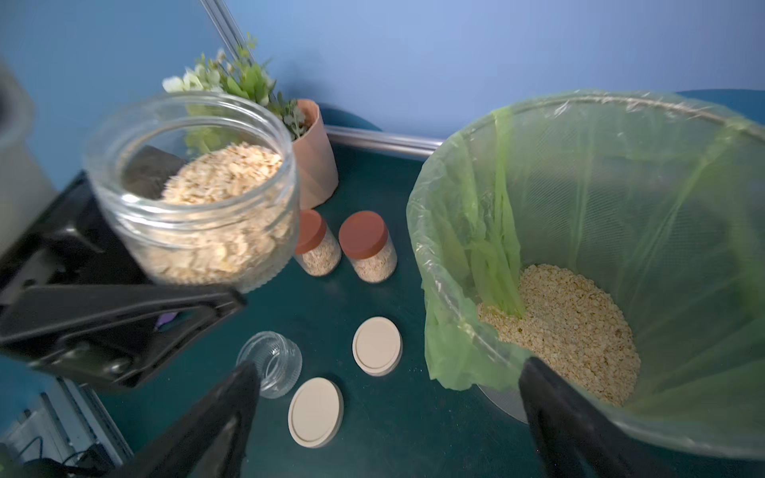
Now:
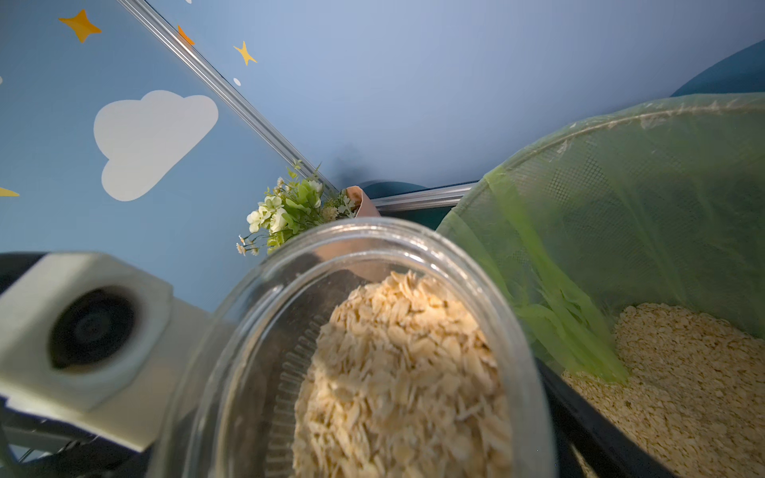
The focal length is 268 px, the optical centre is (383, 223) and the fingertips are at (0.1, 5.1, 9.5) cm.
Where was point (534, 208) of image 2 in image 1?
[516, 156]
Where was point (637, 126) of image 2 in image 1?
[622, 107]
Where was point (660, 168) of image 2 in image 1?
[617, 149]
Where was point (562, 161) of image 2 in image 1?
[555, 121]
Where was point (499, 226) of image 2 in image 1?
[483, 163]
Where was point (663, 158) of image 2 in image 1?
[623, 142]
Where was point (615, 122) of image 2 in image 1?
[609, 98]
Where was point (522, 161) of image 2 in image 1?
[527, 109]
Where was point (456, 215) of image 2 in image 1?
[460, 138]
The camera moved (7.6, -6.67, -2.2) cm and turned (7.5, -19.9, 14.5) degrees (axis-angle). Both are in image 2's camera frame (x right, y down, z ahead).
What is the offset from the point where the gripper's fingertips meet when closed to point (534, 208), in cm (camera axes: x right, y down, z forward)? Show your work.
Match in image 1: (516, 156)
Lens distortion: small
Corrected for the turn = (516, 156) rotated by (-7.5, 19.9, -14.5) degrees = (629, 128)
Disparity in x = 629 - 534 = 95 px
Pixels from centre = 629 - 383 = 246 px
Depth = (focal length × move right - pixels from centre × move ahead) / disparity = (268 × 7.6 - 246 × (-2.2)) / 95 = (2036.8 - (-541.2)) / 95 = 2578 / 95 = 27.1 cm
Right of the camera = (x - centre x) × depth / focal length = (534 - 383) × 27.1 / 268 = 15.3 cm
Down from the camera = (y - centre y) × depth / focal length = (208 - 223) × 27.1 / 268 = -1.5 cm
Offset = (right, down, depth) - fingertips = (15.3, -1.5, 27.1) - (0.1, 5.1, 9.5) = (15.2, -6.6, 17.6) cm
Between the fingers? no
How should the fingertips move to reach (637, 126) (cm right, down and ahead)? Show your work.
Match in image 1: (622, 107)
Lens distortion: small
Corrected for the turn = (622, 107) rotated by (-7.5, 19.9, -14.5) degrees = (780, 11)
Disparity in x = 780 - 637 = 143 px
Pixels from centre = 780 - 383 = 397 px
Depth = (focal length × move right - pixels from centre × move ahead) / disparity = (268 × 7.6 - 397 × (-2.2)) / 143 = (2036.8 - (-873.4)) / 143 = 2910.2 / 143 = 20.4 cm
Right of the camera ≈ 19.4 cm
Down from the camera ≈ -6.8 cm
Offset = (right, down, depth) - fingertips = (19.4, -6.8, 20.4) - (0.1, 5.1, 9.5) = (19.3, -11.9, 10.9) cm
Between the fingers? no
